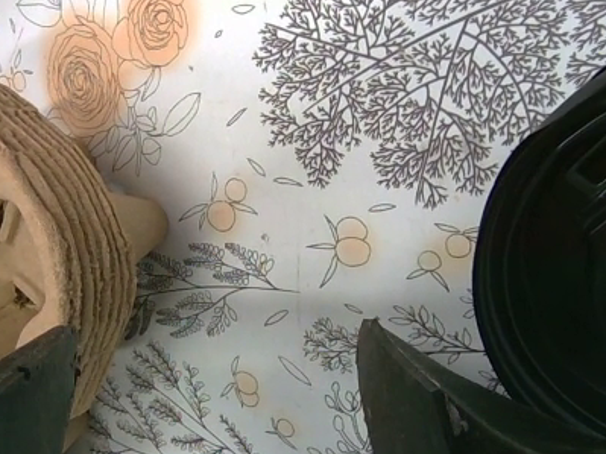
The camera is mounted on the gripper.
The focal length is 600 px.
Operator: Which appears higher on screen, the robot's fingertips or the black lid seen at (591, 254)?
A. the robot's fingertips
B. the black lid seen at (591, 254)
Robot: B
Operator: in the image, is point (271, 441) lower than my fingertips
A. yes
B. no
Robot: A
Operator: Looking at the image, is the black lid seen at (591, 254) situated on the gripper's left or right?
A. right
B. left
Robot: A
